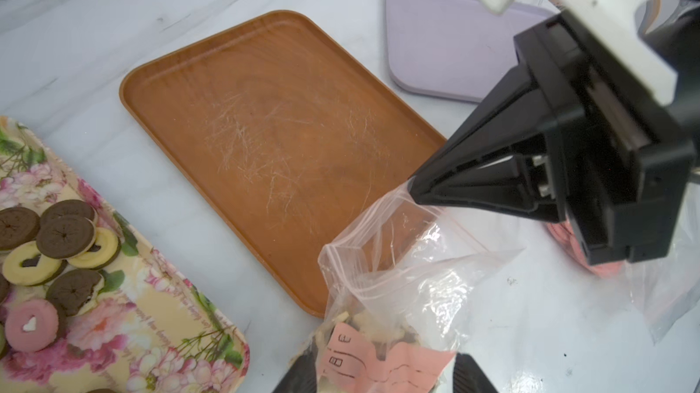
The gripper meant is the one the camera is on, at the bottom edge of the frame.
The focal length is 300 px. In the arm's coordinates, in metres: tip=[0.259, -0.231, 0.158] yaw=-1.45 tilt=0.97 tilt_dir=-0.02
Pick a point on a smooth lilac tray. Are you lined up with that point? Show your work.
Smooth lilac tray: at (450, 41)
Spot straight below the gripper: (347, 372)
Gap right in the image ~ 0.122 m
Gap up in the image ~ 0.391 m
Image right, in the arm's axes = (cos(yaw), sin(yaw)) = (cos(-1.45), sin(-1.45)) = (0.121, -0.993)
Image up, in the arm's axes = (-sin(yaw), cos(yaw)) = (0.993, 0.121)
Move = gap right * image right + gap up * image up = 0.122 * (0.121, -0.993) + 0.391 * (0.993, 0.121) = (0.403, -0.074) m
New position = tip + move = (0.259, -0.231) + (0.403, -0.074) = (0.662, -0.305) m
Length of the move = sqrt(0.403**2 + (-0.074)**2) = 0.410 m
Lined up (within 0.02 m)? 0.410 >= 0.02, so no
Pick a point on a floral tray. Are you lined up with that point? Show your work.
Floral tray: at (155, 344)
Spot straight below the gripper: (347, 372)
Gap right in the image ~ -0.136 m
Gap up in the image ~ 0.017 m
Image right, in the arm's axes = (cos(yaw), sin(yaw)) = (cos(-1.45), sin(-1.45)) = (0.121, -0.993)
Image up, in the arm's axes = (-sin(yaw), cos(yaw)) = (0.993, 0.121)
Move = gap right * image right + gap up * image up = -0.136 * (0.121, -0.993) + 0.017 * (0.993, 0.121) = (0.000, 0.137) m
New position = tip + move = (0.259, -0.231) + (0.000, 0.137) = (0.259, -0.094) m
Length of the move = sqrt(0.000**2 + 0.137**2) = 0.137 m
Lined up (within 0.02 m)? 0.137 >= 0.02, so no
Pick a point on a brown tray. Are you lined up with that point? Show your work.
Brown tray: at (289, 136)
Spot straight below the gripper: (347, 372)
Gap right in the image ~ -0.071 m
Gap up in the image ~ 0.199 m
Image right, in the arm's axes = (cos(yaw), sin(yaw)) = (cos(-1.45), sin(-1.45)) = (0.121, -0.993)
Image up, in the arm's axes = (-sin(yaw), cos(yaw)) = (0.993, 0.121)
Move = gap right * image right + gap up * image up = -0.071 * (0.121, -0.993) + 0.199 * (0.993, 0.121) = (0.189, 0.095) m
New position = tip + move = (0.259, -0.231) + (0.189, 0.095) = (0.448, -0.136) m
Length of the move = sqrt(0.189**2 + 0.095**2) = 0.212 m
Lined up (within 0.02 m)? 0.212 >= 0.02, so no
